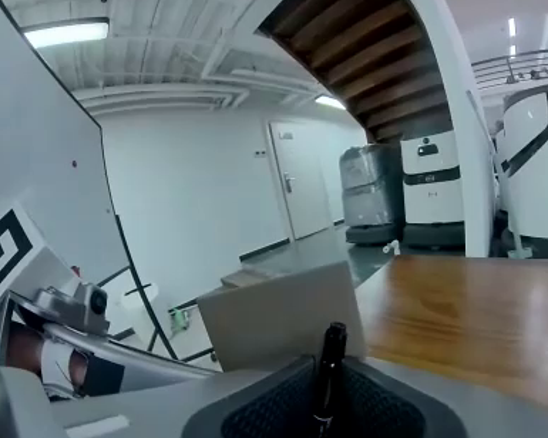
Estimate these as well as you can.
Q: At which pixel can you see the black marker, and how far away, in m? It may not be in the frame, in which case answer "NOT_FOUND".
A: <325, 381>, 0.09 m
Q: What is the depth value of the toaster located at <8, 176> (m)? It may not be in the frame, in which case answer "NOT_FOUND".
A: NOT_FOUND
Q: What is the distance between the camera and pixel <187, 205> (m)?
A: 2.63 m
